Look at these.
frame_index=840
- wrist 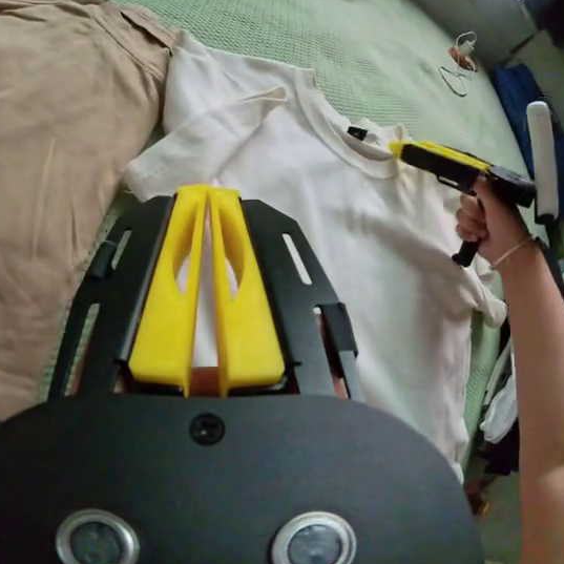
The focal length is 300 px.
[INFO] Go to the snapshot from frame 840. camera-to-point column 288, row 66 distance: 0.295m
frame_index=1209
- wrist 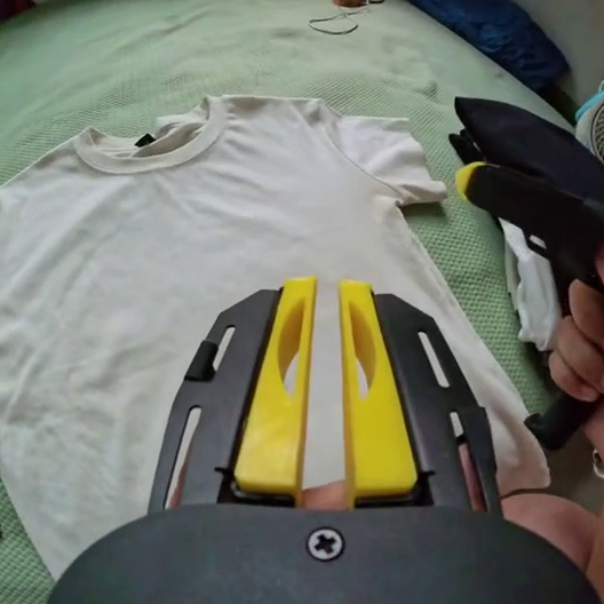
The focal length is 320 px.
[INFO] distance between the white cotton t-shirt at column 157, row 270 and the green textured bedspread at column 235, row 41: 0.612m
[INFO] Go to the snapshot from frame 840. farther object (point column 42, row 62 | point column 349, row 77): Point column 349, row 77
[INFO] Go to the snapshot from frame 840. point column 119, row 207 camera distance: 0.201m
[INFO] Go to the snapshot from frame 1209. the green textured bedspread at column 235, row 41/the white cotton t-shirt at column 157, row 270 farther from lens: The green textured bedspread
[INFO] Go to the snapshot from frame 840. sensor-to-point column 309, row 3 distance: 0.401m
